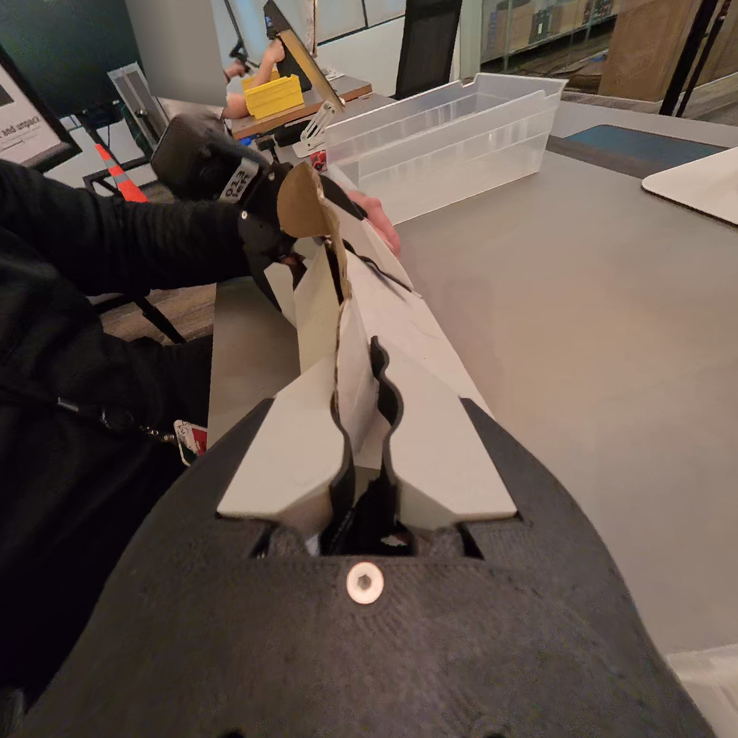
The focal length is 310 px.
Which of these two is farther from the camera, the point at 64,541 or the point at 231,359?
the point at 231,359

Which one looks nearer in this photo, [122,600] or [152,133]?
[122,600]

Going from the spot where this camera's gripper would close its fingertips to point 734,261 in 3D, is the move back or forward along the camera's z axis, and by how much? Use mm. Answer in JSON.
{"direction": "forward", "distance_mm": 123}

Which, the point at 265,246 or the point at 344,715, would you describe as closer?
the point at 344,715

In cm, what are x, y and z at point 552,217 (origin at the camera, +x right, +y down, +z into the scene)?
(22.6, -18.7, 38.2)

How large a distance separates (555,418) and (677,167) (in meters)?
0.417

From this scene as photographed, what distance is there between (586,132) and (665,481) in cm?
60.7

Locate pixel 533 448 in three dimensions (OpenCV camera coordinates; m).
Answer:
(0.112, 0.054, 0.211)

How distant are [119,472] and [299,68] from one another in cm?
245.0

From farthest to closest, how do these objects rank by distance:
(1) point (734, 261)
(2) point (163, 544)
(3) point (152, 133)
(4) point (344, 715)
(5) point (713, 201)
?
(3) point (152, 133)
(5) point (713, 201)
(1) point (734, 261)
(2) point (163, 544)
(4) point (344, 715)

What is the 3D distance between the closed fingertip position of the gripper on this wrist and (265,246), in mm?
171

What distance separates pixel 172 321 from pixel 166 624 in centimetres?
221.1

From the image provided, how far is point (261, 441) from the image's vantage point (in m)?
0.079

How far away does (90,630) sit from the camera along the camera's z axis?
0.047m

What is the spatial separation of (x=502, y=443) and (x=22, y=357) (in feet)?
1.195

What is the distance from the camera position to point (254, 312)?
0.394 metres

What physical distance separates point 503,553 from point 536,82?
59.7 cm

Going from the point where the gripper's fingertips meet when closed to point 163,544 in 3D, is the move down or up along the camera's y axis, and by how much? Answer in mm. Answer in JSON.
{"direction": "down", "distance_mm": 48}

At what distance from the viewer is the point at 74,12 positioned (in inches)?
90.39

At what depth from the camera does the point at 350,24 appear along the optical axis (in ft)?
12.483

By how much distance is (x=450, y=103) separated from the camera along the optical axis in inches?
21.21

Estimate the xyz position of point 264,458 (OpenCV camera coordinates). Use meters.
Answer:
(-0.025, 0.022, 0.075)

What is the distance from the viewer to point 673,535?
6.53 inches

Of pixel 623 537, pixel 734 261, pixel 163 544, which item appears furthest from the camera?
pixel 734 261

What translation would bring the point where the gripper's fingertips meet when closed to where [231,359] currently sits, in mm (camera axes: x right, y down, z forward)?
(-152, 5, 188)

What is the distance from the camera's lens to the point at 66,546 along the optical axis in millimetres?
238

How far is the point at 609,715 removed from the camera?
1.48 inches
